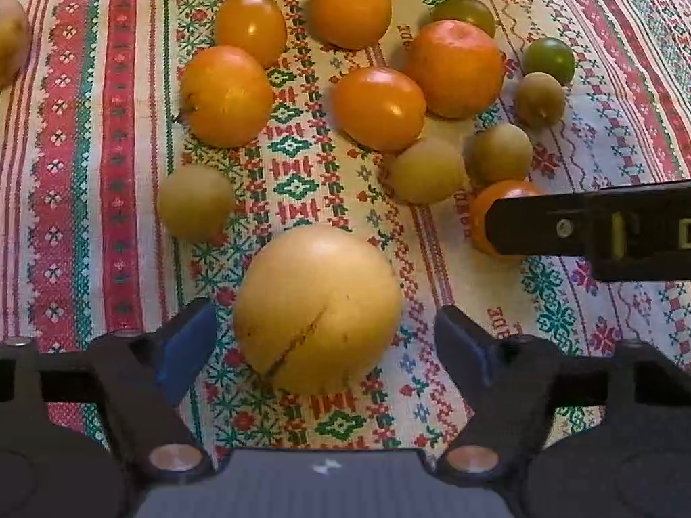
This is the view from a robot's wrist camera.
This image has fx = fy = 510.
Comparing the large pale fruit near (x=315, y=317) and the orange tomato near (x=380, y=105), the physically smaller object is the orange tomato.
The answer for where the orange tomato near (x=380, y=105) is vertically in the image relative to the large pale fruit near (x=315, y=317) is up.
